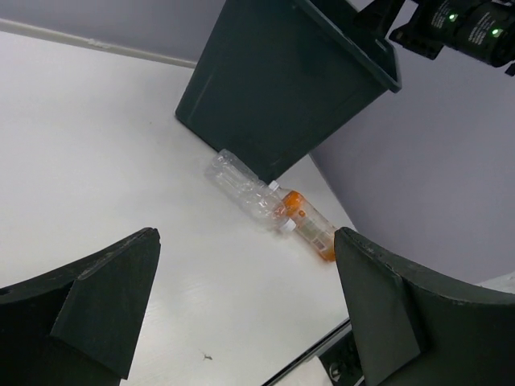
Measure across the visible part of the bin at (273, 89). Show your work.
Real size ≈ 26.8 cm
Edges: (220, 16), (333, 131)
Size in the image = √((333 − 220)² + (131 − 16)²) = 161 px
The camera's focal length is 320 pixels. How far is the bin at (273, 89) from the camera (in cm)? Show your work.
Depth = focal length × real size ÷ size in the image = 320 × 26.8 ÷ 161 = 53.3 cm
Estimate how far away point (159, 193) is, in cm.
53.9
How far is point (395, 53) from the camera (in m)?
0.637
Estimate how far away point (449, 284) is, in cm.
7.9
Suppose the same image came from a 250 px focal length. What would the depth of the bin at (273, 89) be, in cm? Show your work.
Depth = focal length × real size ÷ size in the image = 250 × 26.8 ÷ 161 = 41.6 cm
